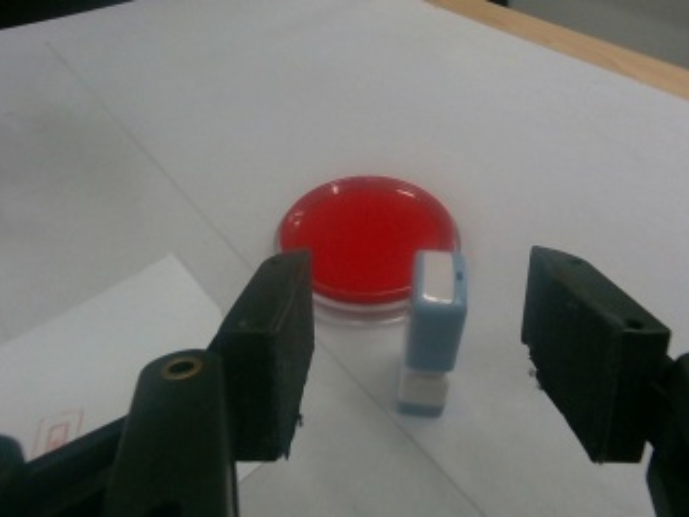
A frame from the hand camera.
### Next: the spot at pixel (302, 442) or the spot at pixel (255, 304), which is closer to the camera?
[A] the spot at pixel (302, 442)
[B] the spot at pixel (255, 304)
[B]

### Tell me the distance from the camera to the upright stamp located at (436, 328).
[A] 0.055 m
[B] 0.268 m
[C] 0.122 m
[C]

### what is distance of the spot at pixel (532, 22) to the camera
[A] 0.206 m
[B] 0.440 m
[B]

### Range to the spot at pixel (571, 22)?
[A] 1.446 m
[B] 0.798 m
[A]

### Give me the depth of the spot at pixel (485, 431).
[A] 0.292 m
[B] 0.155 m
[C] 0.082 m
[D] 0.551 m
[B]

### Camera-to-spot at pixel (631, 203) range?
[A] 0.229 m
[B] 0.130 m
[A]

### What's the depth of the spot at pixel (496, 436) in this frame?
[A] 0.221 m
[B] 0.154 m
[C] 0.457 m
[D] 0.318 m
[B]

